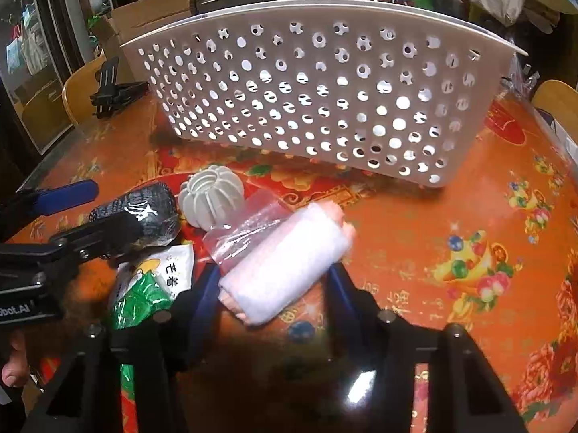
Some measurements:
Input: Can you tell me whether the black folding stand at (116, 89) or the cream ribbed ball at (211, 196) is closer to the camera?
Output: the cream ribbed ball
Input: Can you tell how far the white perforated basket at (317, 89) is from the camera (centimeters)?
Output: 13.0 centimeters
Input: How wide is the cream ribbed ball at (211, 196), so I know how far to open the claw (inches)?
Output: 1.7 inches
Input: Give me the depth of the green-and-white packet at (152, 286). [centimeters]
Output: 12.2 centimeters
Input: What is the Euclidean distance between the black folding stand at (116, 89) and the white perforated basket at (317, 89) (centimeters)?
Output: 40.3 centimeters
